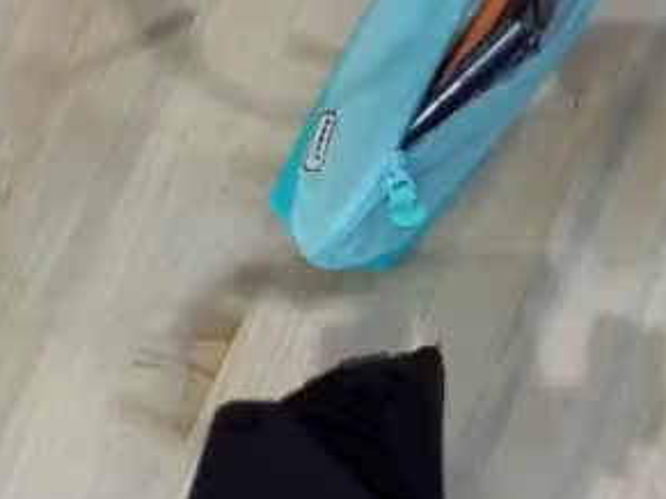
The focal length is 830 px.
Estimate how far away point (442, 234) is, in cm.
47.7
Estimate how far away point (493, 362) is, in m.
0.476
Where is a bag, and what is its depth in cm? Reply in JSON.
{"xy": [399, 136], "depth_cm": 39.2}
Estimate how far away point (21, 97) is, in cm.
46.3
